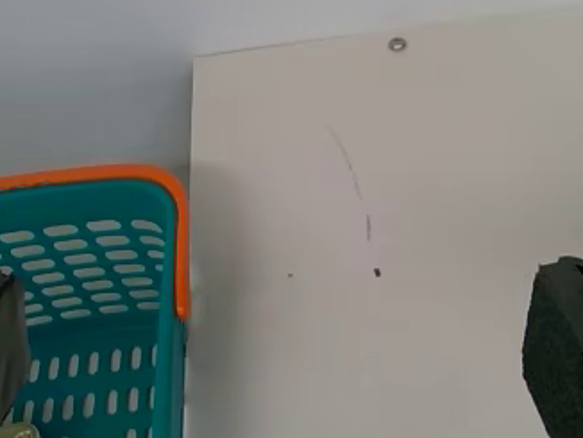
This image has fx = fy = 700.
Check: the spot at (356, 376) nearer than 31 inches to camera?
yes
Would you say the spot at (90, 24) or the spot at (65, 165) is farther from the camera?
The spot at (65, 165) is more distant.
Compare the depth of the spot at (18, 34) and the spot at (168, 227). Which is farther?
Probably the spot at (18, 34).
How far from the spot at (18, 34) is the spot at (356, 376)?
It comes to 15.0 inches.
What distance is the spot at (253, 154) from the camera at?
Roughly 20.7 inches from the viewpoint.
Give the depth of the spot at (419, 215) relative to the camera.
The spot at (419, 215) sits about 18.8 inches away.
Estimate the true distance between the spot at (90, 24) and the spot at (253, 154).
About 6.7 inches, straight-line.
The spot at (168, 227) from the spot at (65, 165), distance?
Straight line: 12.3 inches.
